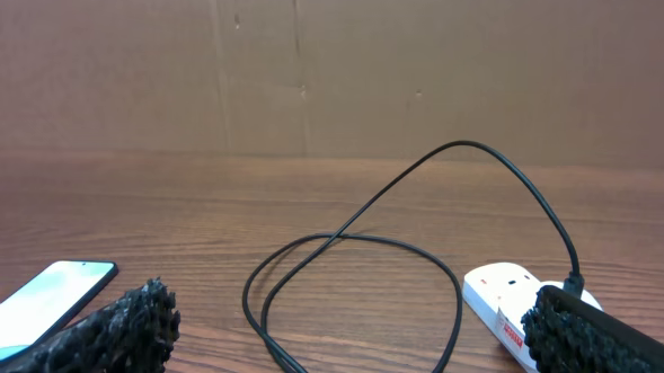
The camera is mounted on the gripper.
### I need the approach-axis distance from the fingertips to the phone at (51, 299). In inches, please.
Something like 7 in.

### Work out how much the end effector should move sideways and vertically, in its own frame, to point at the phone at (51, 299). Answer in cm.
You'd move 29 cm left and 18 cm down.

